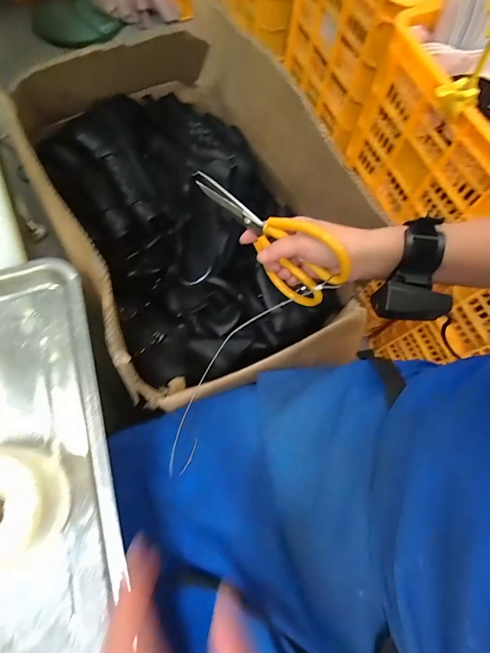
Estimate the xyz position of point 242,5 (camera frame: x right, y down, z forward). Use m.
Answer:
(-0.008, -0.993, 1.048)

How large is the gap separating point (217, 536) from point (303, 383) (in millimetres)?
195

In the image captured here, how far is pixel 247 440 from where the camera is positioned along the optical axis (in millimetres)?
409

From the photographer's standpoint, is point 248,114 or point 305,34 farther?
point 305,34

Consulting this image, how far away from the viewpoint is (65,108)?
55.5cm

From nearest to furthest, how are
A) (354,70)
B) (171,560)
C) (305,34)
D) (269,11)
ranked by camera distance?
(171,560) < (354,70) < (305,34) < (269,11)

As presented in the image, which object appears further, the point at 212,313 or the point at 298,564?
the point at 212,313

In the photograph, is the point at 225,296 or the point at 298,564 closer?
the point at 298,564

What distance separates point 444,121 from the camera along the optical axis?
0.581 meters

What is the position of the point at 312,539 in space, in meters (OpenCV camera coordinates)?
(0.060, 0.193, 0.320)

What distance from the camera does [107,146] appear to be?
1.816 feet

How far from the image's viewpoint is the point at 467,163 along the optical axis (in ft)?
1.903

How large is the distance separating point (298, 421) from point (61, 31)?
202.8cm

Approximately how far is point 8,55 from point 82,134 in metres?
0.921

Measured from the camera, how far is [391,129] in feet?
2.339

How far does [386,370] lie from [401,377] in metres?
0.020

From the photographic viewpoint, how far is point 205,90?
63.2cm

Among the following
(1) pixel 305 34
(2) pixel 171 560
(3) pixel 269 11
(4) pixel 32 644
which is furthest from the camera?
(3) pixel 269 11

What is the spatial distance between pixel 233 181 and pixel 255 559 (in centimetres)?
53.2

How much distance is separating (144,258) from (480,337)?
0.700 m

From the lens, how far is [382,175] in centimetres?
78.9

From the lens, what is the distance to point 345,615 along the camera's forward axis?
0.291 metres

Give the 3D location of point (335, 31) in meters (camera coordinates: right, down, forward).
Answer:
(0.204, -0.673, 0.783)
